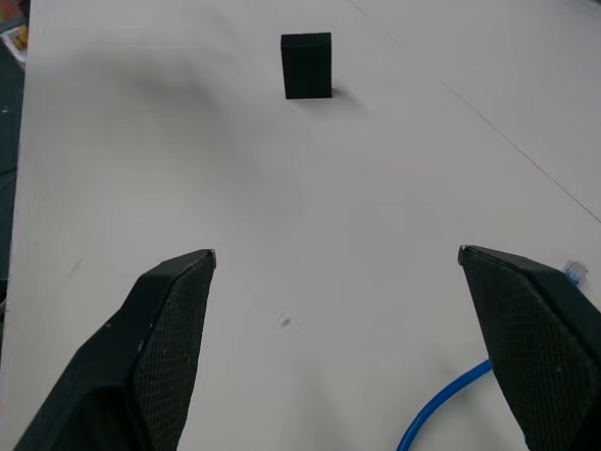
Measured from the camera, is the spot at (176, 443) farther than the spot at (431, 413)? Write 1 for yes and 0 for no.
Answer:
0
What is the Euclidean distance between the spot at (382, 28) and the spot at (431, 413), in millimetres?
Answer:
408 millimeters
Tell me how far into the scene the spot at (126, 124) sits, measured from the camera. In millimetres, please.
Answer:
357 millimeters
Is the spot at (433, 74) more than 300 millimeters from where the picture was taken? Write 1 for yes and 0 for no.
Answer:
1
